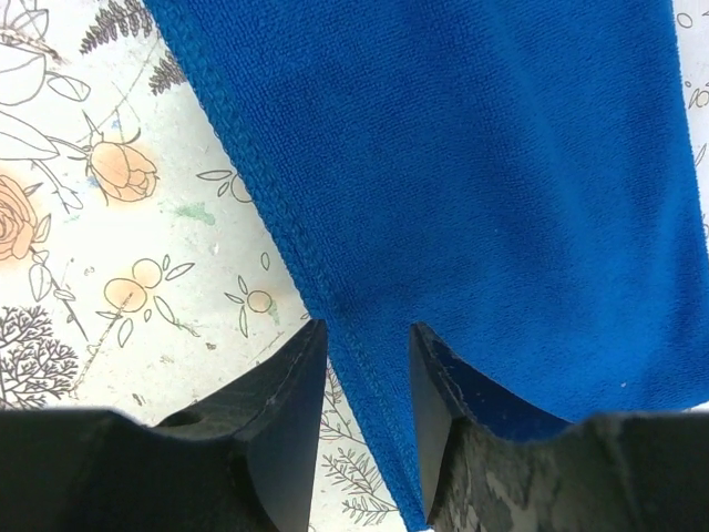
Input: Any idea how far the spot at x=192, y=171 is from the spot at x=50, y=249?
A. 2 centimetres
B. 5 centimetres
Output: B
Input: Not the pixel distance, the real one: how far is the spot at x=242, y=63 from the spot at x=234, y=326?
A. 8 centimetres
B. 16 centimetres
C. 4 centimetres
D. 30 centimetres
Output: A
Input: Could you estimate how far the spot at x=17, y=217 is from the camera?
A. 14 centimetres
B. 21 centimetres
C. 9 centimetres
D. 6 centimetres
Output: A
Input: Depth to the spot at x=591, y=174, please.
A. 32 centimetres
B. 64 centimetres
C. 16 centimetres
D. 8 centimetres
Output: C
